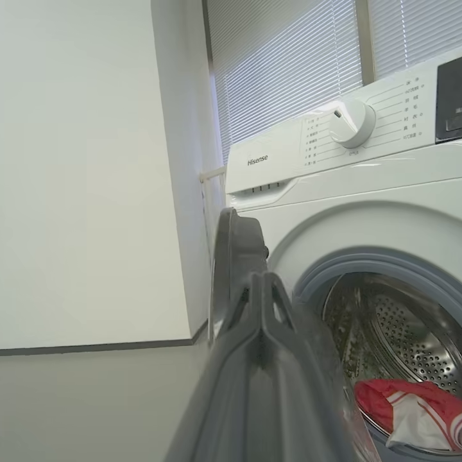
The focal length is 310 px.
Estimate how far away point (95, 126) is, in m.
1.386
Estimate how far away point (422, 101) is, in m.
0.320
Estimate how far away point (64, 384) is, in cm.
130.8
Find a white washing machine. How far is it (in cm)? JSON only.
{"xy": [452, 197], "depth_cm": 29.5}
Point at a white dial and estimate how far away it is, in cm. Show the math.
Pixel: (355, 116)
Edge pixels: (340, 143), (363, 103)
Size in the image = sqrt((363 - 340)^2 + (143 - 103)^2) = 46 px
Real size: about 5.2 cm
Depth = focal length * real size / size in the image = 310 * 5.2 / 46 = 35.0 cm
